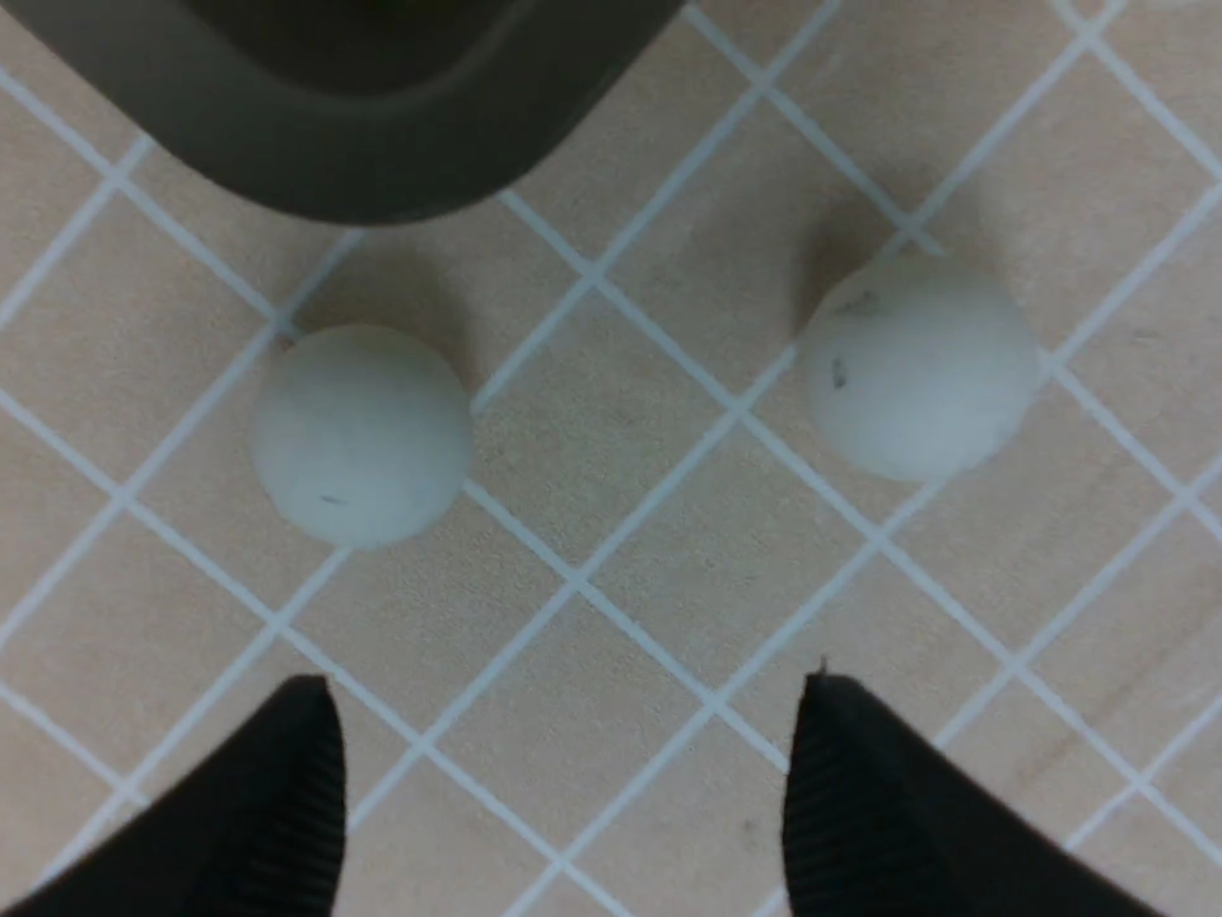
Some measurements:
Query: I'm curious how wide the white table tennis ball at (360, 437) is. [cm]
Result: About 3.7 cm, judging by the image.
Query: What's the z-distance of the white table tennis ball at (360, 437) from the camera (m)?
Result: Estimated at 0.190 m.
